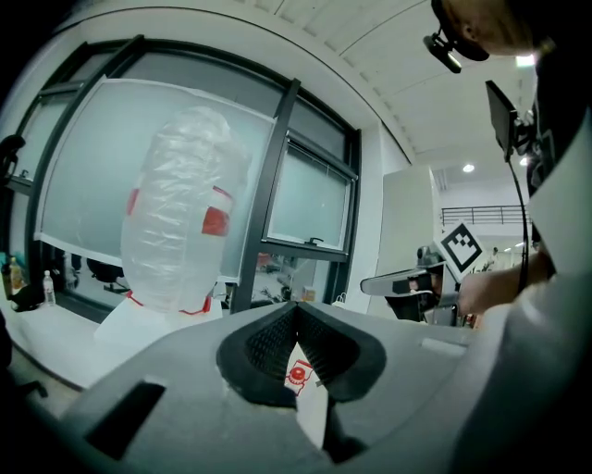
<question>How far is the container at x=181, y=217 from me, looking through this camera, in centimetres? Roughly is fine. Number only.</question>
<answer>21</answer>
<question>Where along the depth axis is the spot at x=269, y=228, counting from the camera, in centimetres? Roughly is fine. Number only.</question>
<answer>92</answer>
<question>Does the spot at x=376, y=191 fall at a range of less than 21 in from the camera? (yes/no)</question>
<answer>No.</answer>
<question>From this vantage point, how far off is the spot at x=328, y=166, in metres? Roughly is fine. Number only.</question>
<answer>1.19</answer>
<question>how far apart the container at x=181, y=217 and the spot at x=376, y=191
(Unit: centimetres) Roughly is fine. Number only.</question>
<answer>142</answer>
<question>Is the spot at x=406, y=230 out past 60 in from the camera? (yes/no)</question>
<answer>No.</answer>
